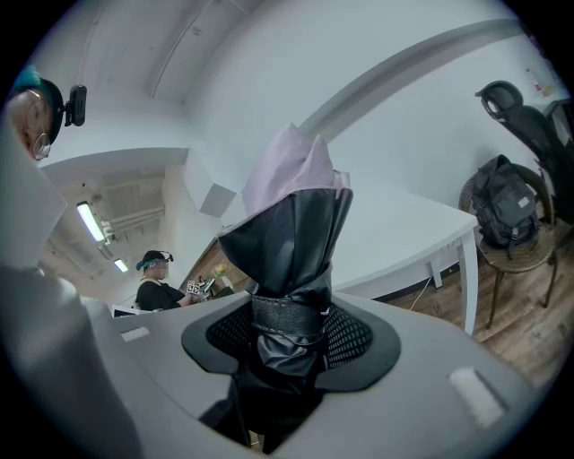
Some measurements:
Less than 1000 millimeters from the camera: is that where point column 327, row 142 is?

yes

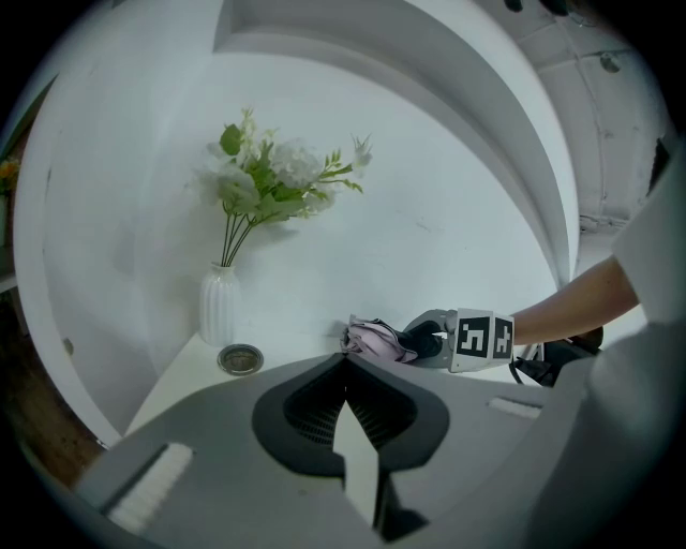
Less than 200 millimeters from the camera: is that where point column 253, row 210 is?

yes

